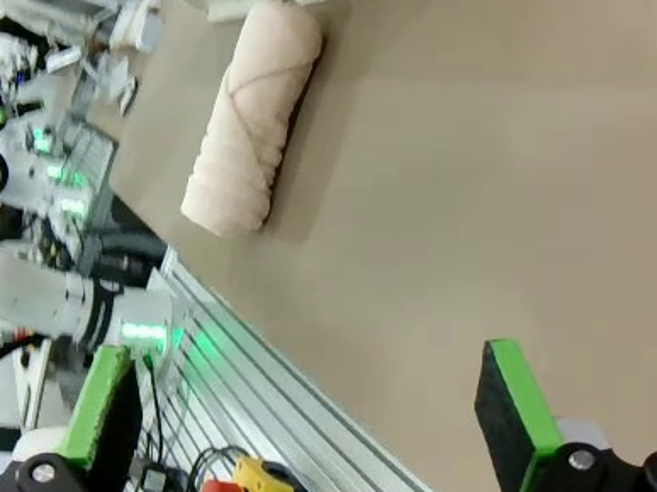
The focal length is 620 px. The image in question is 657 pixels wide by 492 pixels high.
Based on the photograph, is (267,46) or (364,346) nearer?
(364,346)

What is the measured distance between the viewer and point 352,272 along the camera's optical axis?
435 millimetres

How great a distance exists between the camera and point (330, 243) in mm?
464

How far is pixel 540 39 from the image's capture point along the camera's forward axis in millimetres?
337

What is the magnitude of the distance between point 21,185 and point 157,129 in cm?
120.1

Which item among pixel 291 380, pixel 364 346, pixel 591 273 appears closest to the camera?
pixel 591 273

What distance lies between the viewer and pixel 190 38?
3.087 feet

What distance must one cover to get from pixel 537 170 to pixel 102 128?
230.1 centimetres

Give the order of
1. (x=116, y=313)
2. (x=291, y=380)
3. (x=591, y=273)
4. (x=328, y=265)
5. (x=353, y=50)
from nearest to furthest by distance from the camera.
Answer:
(x=591, y=273) < (x=328, y=265) < (x=353, y=50) < (x=291, y=380) < (x=116, y=313)

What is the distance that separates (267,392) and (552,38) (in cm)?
57.2

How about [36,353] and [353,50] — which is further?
[36,353]

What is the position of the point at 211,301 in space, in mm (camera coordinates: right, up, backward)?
(-184, -88, -957)

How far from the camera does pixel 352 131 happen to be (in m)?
0.480

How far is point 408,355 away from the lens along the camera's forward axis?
36.7 centimetres

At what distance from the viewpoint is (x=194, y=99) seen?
2.735 feet

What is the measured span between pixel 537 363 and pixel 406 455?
10.2 cm

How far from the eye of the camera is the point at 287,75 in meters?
0.525

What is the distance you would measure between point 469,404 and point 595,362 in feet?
0.260

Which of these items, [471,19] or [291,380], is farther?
[291,380]

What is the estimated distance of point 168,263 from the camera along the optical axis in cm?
115.0

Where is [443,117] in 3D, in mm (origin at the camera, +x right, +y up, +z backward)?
(76, 83, -393)

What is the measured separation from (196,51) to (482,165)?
66.8 centimetres

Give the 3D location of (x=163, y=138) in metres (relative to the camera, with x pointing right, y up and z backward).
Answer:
(-0.250, 0.162, -0.903)
